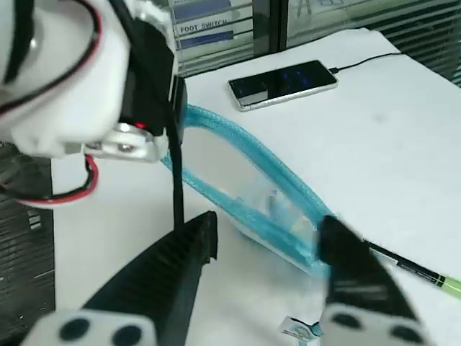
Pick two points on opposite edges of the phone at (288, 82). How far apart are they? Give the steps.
Actual size ≈ 17.4 cm
Edge pixels: (234, 96), (332, 72)
Apparent size = √((332 − 234)² + (96 − 72)²) = 101 px
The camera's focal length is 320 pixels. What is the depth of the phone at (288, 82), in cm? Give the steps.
Distance from the camera = focal length × actual size / apparent size = 320 × 17.4 / 101 = 55.1 cm
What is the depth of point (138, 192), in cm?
38.9
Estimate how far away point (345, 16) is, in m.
0.675
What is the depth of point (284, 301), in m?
0.310
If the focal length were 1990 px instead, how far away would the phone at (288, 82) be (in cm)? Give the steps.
Distance from the camera = focal length × actual size / apparent size = 1990 × 17.4 / 101 = 342.8 cm
